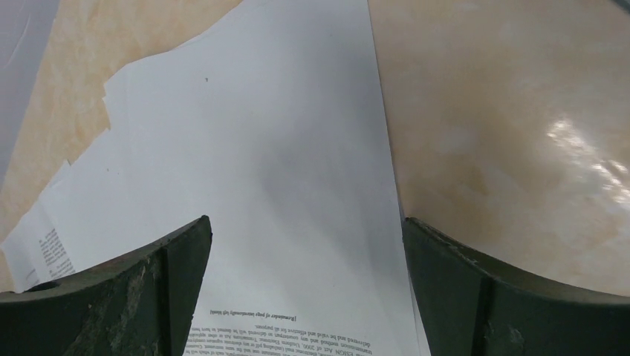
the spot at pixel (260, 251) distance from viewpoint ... 7.7 inches
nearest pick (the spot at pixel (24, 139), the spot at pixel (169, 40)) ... the spot at pixel (169, 40)
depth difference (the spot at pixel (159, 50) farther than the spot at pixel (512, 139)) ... 3.5 inches
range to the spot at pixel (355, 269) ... 6.6 inches
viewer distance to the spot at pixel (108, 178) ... 10.4 inches
